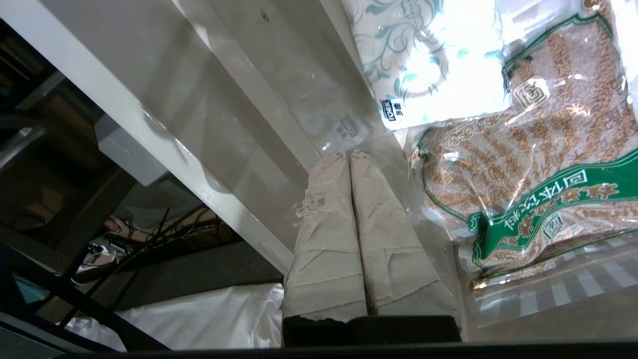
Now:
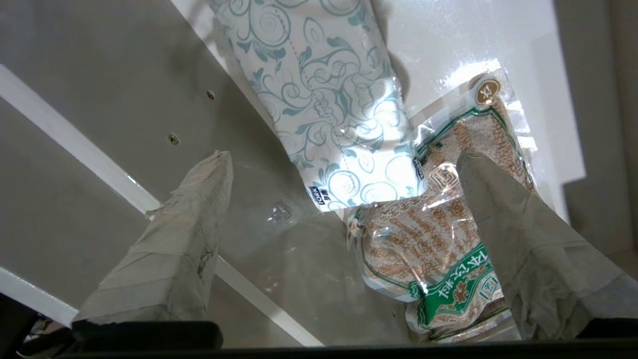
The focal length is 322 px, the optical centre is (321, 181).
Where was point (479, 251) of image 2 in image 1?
[555, 181]
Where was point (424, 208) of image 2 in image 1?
[503, 129]
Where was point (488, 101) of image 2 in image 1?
[595, 7]
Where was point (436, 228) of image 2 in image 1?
[514, 151]
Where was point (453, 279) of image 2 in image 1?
[521, 211]
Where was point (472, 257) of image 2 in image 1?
[546, 188]
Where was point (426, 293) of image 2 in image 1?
[491, 223]
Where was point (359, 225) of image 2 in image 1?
[420, 154]
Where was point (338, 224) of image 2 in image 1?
[399, 151]
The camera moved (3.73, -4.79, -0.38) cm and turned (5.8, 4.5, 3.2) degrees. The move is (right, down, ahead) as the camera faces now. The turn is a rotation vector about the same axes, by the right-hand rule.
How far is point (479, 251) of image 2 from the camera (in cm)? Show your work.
In image 1: (555, 181)
Lens distortion: small
With the camera's turn undone = (555, 181) rotated by (-5.8, -4.5, -3.2) degrees = (520, 201)
Parallax in y = 201 − 251 = -50 px
Pixels from centre = 201 − 181 = 20 px
Depth = (focal length × move down − pixels from centre × move ahead) / parallax = (322 × (-4.79) − 20 × (-0.38)) / (-50) = (-1542.38 − (-7.6)) / (-50) = -1534.78 / (-50) = 30.7 cm
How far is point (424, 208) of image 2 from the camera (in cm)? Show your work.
In image 1: (503, 129)
Lens distortion: small
With the camera's turn undone = (503, 129) rotated by (-5.8, -4.5, -3.2) degrees = (467, 155)
Parallax in y = 155 − 208 = -53 px
Pixels from centre = 155 − 181 = -26 px
Depth = (focal length × move down − pixels from centre × move ahead) / parallax = (322 × (-4.79) − (-26) × (-0.38)) / (-53) = (-1542.38 − 9.88) / (-53) = -1552.26 / (-53) = 29.3 cm
